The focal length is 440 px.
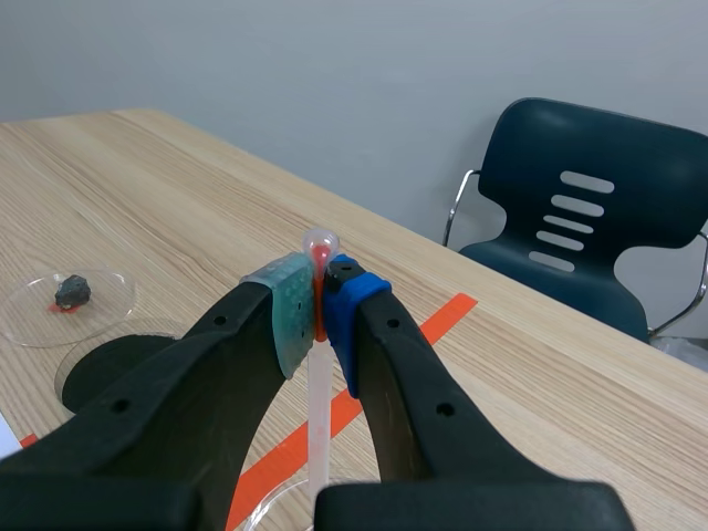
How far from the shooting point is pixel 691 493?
26.6cm

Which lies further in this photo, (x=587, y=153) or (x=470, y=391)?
(x=587, y=153)

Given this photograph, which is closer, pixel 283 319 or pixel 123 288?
pixel 283 319

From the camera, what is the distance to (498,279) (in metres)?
0.442

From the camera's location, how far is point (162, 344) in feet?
1.006

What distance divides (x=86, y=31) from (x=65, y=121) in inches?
13.90

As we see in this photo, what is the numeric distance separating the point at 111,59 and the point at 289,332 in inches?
41.05

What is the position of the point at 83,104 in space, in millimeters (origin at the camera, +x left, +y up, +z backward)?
(624, 357, -961)

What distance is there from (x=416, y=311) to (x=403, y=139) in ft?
2.282

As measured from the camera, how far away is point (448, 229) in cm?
97.7

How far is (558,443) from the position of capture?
0.284 meters

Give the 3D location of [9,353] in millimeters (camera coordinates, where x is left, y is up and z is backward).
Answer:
(234, -60, -284)

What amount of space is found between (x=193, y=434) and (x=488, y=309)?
357mm

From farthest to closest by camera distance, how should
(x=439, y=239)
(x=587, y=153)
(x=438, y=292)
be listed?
(x=439, y=239), (x=587, y=153), (x=438, y=292)

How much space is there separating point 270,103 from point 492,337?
793 mm

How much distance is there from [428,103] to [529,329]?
696mm

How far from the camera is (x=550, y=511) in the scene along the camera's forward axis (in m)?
0.042

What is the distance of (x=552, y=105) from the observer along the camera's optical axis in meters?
0.878

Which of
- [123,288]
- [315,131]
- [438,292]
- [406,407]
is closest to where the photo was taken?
[406,407]

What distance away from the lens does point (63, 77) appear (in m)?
0.929

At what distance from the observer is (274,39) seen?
2.905 ft

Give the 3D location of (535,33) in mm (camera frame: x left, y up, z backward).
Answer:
(-348, 456, -850)
